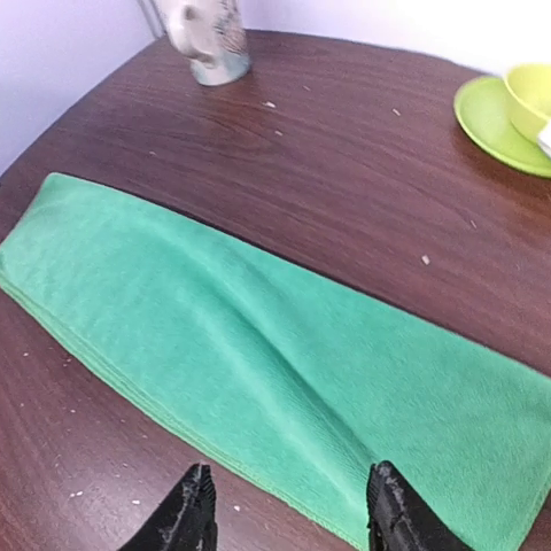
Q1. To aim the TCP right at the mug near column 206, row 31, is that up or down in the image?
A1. Up, in the image.

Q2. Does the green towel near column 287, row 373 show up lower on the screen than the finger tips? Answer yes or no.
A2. No.

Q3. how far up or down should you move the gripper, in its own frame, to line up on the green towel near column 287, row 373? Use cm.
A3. You'd move 7.0 cm down.

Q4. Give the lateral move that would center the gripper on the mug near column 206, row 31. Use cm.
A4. 9.2 cm left, roughly.

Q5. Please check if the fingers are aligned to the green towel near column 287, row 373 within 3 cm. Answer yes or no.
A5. No

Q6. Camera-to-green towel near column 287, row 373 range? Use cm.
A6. 24.5 cm from the camera.

